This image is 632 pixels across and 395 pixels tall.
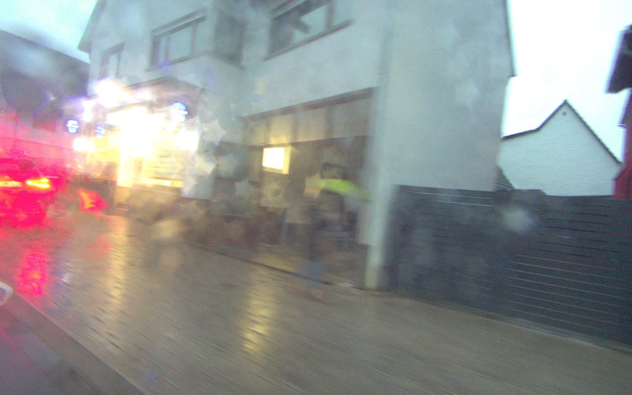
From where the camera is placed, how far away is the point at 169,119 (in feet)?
32.3

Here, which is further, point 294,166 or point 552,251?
point 294,166

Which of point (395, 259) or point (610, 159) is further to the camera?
point (610, 159)

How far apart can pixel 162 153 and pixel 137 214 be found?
2076mm

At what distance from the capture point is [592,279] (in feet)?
14.1

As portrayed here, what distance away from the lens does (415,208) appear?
5.59m

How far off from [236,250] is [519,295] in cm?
605

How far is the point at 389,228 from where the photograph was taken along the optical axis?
19.9 feet

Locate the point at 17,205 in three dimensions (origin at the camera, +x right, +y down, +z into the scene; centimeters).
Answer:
(-661, -2, 717)

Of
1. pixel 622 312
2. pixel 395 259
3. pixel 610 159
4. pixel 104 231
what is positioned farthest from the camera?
pixel 610 159

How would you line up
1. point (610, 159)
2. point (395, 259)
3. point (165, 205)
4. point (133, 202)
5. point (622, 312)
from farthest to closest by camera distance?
point (610, 159), point (133, 202), point (165, 205), point (395, 259), point (622, 312)

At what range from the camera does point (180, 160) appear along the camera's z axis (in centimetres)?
933

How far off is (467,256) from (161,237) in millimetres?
7601

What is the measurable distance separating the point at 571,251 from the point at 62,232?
32.9 feet

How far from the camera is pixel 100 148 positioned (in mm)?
12422

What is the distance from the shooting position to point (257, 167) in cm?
848

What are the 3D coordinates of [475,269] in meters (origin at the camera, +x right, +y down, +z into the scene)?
(2.47, 0.94, 5.05)

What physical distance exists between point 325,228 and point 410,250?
1.70 m

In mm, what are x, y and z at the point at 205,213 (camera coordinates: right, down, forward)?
(-3024, 172, 8757)

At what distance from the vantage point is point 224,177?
834 cm

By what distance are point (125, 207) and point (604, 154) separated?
2564cm

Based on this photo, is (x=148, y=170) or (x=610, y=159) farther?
(x=610, y=159)

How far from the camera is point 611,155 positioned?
19498 mm
